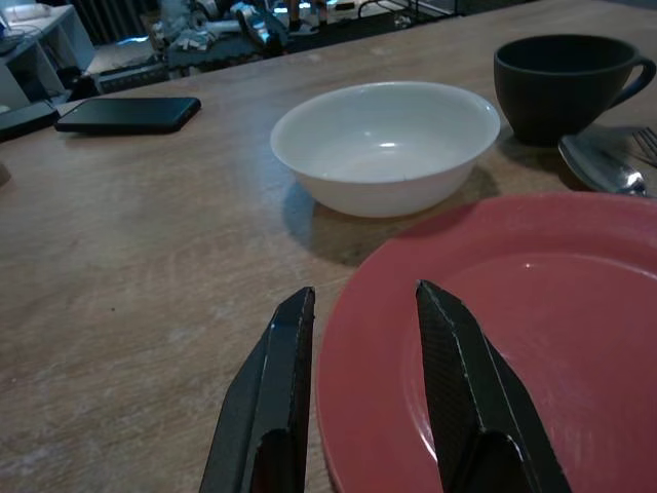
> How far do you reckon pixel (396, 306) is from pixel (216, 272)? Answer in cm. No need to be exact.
12cm.
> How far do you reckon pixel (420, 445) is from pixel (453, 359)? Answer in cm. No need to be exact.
10cm.
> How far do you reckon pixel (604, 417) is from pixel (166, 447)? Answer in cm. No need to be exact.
18cm.
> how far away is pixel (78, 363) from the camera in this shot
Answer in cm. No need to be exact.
22cm.
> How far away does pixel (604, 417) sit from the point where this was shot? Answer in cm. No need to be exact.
17cm.
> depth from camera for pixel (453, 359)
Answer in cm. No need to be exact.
8cm.
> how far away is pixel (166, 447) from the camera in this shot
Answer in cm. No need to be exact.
18cm.
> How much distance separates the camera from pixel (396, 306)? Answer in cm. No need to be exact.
22cm.
